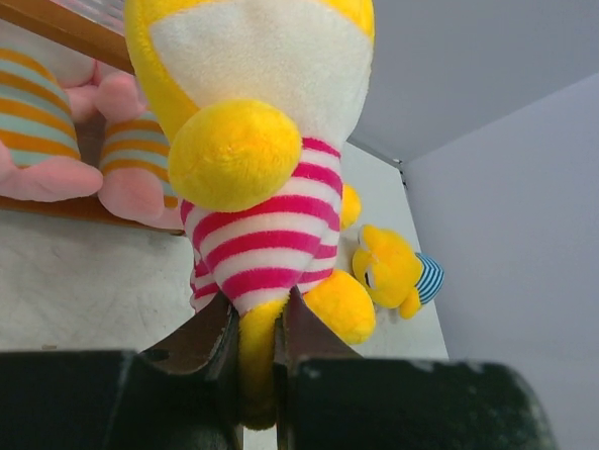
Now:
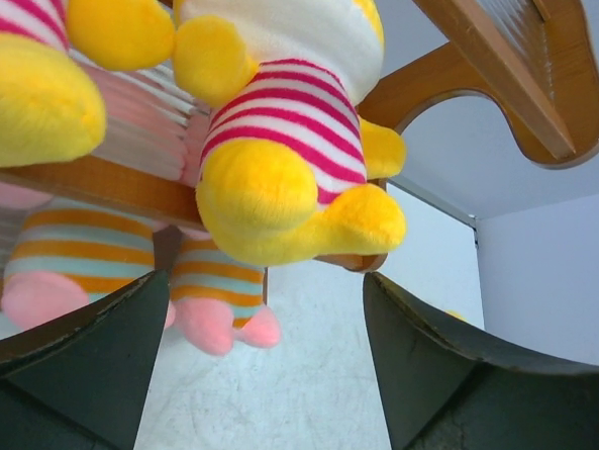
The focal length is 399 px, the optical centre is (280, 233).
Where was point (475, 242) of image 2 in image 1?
[403, 183]
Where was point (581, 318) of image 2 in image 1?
[501, 229]
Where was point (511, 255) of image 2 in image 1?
[436, 189]
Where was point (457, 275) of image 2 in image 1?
[389, 208]
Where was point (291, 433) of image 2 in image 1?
hidden
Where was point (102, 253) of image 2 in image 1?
[19, 111]
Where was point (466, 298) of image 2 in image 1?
[400, 228]
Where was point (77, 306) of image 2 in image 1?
out of view
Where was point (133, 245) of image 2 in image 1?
[52, 112]
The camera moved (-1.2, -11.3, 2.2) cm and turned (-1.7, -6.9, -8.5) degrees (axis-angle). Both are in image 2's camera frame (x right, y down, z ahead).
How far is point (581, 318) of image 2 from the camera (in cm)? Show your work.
Match in image 1: (501, 229)
Lens distortion: small
Corrected for the turn = (501, 229) rotated by (1.7, 6.9, 8.5) degrees = (567, 255)
Parallax in y = 255 - 318 = -63 px
Pixels from centre = 255 - 233 = 22 px
Depth = (focal length × move down - pixels from centre × move ahead) / parallax = (399 × (-11.3) - 22 × 2.2) / (-63) = (-4508.7 - 48.4) / (-63) = -4557.1 / (-63) = 72.3 cm
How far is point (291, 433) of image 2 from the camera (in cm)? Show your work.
Match in image 1: hidden, so can't triangulate
Depth ≈ 41.0 cm
